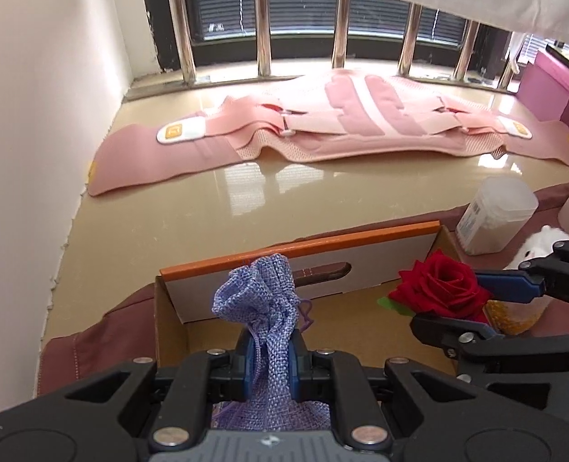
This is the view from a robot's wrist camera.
### Seen from the camera, which is farther off, the spot at (109, 445) or the spot at (457, 253)?
the spot at (457, 253)

### At what distance from the camera does the spot at (296, 273) appear? Use cm.
25.6 centimeters

### is the spot at (465, 4) further away than 27 centimeters from cam
Return a boolean.
true

### Estimate how far from the lens the spot at (342, 42) is. Use cm.
51.7 centimeters

### Of the two, the spot at (228, 148) and the spot at (409, 266), which one is farther back?
the spot at (228, 148)

### Work out how far the spot at (457, 253) is from the spot at (465, 4). Use cm.
45.6 centimeters

### Tell me how far it is between the spot at (109, 445) and the spot at (228, 148). Use cm.
40.9 centimeters

### Distance of the spot at (296, 273) relative to the spot at (409, 266)? Use cm.
10.8 centimeters

